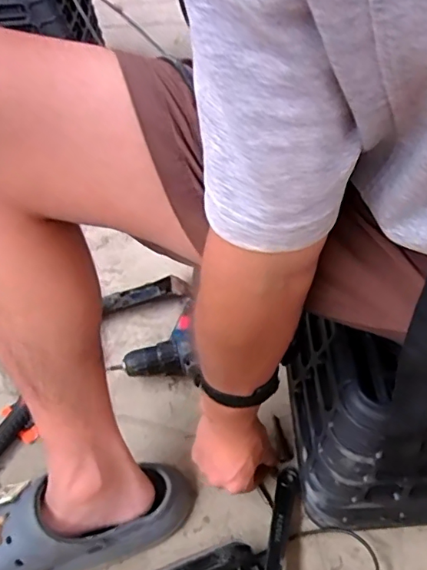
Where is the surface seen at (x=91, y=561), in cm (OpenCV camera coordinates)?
(-12.6, 28.8, 50.0)

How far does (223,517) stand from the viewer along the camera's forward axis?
1.779 feet

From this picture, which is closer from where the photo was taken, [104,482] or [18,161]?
[18,161]

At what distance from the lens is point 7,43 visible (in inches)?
13.14

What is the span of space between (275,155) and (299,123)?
17mm

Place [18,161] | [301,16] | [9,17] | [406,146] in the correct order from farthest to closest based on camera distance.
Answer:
[9,17], [18,161], [406,146], [301,16]

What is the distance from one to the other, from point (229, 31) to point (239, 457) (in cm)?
38.7

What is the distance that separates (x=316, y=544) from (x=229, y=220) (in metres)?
0.41

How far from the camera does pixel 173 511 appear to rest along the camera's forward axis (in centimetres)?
53.0

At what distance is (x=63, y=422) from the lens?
0.45 meters

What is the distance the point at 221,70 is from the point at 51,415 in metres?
0.34

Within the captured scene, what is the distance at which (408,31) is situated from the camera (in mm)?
181

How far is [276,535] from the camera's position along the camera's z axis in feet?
1.63

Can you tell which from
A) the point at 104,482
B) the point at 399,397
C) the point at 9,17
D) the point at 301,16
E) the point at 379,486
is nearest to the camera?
the point at 301,16

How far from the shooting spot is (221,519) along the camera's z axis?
1.773ft

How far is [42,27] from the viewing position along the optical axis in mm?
977

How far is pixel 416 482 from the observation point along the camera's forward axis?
16.92 inches

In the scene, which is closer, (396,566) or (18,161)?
(18,161)

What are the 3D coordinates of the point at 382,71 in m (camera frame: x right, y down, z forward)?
(0.066, -0.081, 0.197)

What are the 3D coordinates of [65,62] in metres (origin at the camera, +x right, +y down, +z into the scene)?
(-0.091, -0.137, 0.343)

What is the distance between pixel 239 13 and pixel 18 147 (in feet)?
0.65

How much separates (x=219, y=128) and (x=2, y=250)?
21.1 cm

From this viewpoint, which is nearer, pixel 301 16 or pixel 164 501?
pixel 301 16
